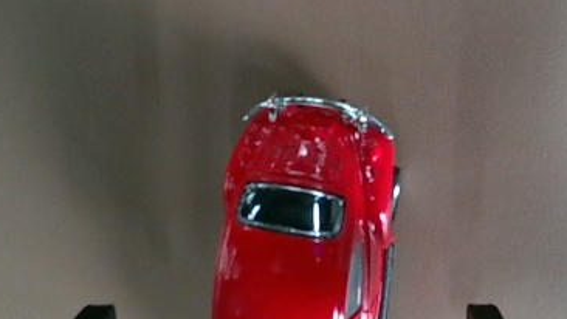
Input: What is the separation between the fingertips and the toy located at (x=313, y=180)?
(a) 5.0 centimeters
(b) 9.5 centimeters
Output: (a) 5.0 centimeters
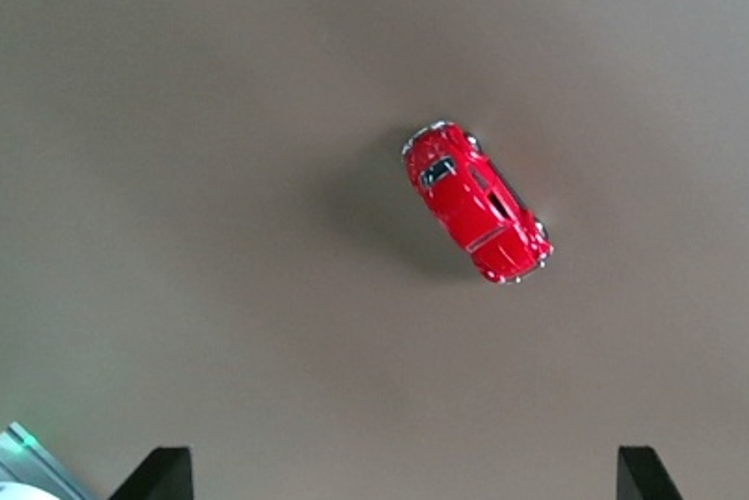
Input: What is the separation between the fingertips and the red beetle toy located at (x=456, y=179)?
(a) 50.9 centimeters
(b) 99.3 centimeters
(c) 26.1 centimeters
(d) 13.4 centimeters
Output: (c) 26.1 centimeters
